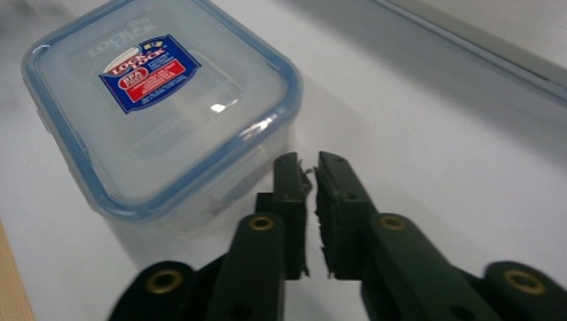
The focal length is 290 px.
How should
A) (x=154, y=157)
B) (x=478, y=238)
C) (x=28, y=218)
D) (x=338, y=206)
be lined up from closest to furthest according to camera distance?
(x=338, y=206), (x=154, y=157), (x=478, y=238), (x=28, y=218)

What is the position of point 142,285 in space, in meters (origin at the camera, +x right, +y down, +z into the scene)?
(-0.027, 0.024, 0.055)

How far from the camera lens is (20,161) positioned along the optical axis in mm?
175

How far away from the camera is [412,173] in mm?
149

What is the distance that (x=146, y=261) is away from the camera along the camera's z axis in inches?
5.60

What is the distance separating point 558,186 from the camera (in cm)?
13.8

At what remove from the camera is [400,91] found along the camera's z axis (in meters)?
0.172

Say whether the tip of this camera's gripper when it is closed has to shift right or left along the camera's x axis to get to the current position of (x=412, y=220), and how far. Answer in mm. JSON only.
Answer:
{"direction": "right", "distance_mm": 53}

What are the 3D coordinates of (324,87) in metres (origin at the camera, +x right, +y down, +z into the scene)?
(0.026, -0.046, 0.180)

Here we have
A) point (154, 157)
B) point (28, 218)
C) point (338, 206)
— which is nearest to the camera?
point (338, 206)

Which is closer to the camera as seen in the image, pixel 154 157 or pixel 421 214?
pixel 154 157

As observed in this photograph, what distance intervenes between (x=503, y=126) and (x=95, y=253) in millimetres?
224

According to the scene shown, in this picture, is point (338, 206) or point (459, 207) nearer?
point (338, 206)

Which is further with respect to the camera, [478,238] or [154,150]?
[478,238]

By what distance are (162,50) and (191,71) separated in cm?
2.0

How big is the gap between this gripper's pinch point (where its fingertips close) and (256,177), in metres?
0.041

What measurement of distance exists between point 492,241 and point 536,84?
9.7 cm

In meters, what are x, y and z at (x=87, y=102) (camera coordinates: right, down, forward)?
(-0.082, -0.025, 0.121)

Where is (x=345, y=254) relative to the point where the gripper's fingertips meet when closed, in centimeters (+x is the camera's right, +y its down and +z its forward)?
(0.8, 1.7, -3.5)

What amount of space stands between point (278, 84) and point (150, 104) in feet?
0.171

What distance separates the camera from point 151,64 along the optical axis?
0.125 m

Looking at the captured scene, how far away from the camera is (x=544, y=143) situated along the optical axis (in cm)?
14.8

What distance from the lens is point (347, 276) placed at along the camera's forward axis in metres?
0.077

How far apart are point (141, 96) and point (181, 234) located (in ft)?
0.228

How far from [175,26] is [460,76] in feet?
0.529

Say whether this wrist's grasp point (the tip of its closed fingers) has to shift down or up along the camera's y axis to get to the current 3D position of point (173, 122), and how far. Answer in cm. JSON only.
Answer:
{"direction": "up", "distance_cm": 2.3}

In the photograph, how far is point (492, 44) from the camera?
16.6 cm
